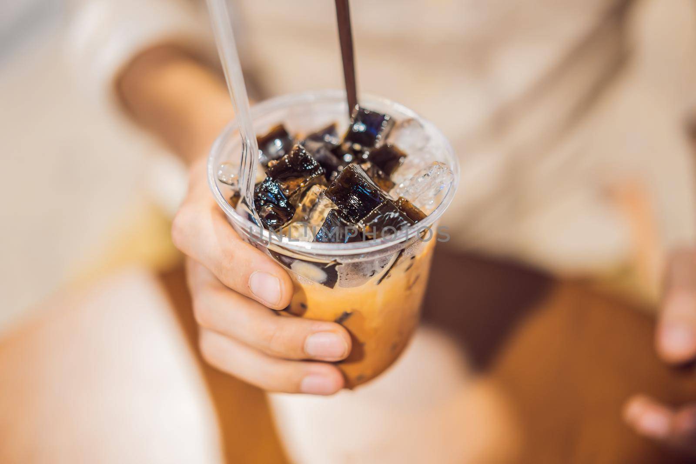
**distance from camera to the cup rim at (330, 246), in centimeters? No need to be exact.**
21 centimeters or so.

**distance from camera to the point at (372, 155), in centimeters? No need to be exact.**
25 centimeters or so.

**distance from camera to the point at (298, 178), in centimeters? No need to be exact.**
24 centimeters or so.

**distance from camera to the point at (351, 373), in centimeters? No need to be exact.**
27 centimeters or so.

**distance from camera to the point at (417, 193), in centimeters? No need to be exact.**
24 centimeters or so.

